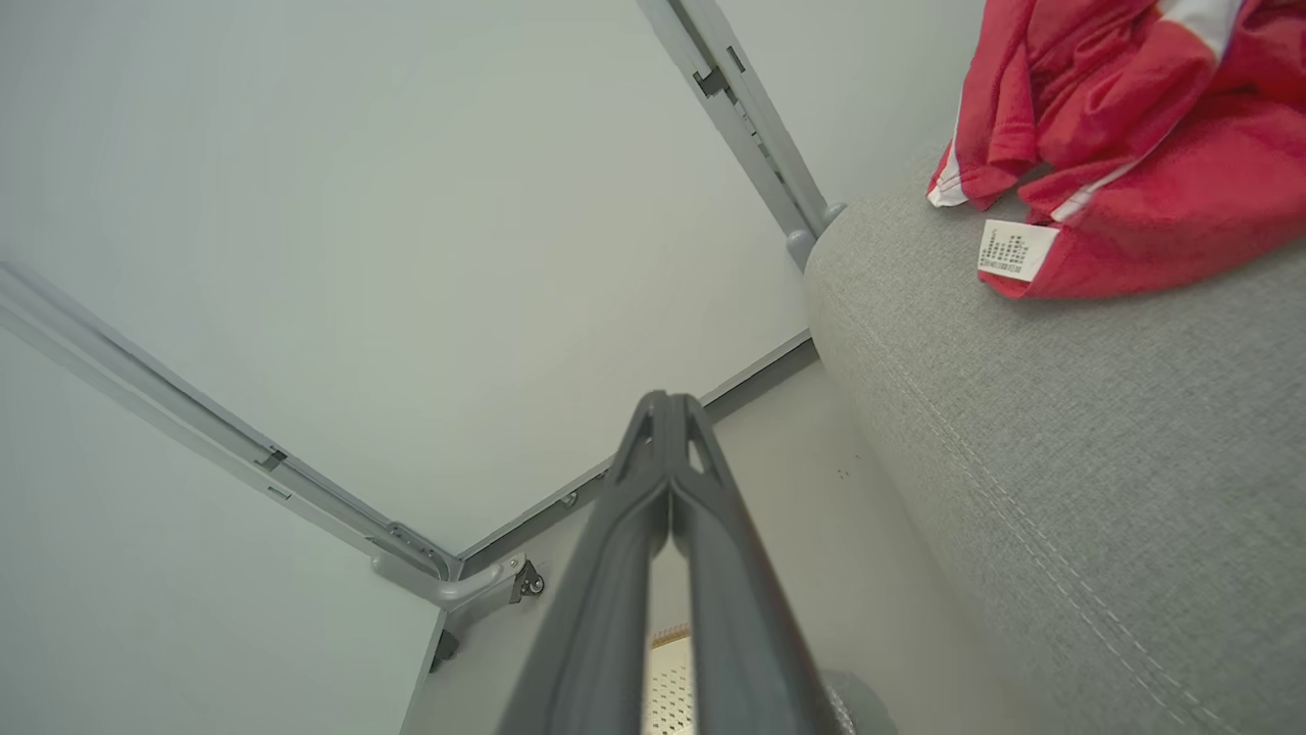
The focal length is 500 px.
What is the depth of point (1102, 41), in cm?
20.7
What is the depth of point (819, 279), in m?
0.460
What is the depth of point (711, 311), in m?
0.825
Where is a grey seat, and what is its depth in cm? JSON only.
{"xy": [1086, 425], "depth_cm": 20.4}
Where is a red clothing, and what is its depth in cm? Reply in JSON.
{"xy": [1140, 93], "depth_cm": 18.8}
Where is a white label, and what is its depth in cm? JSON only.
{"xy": [1017, 243], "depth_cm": 23.8}
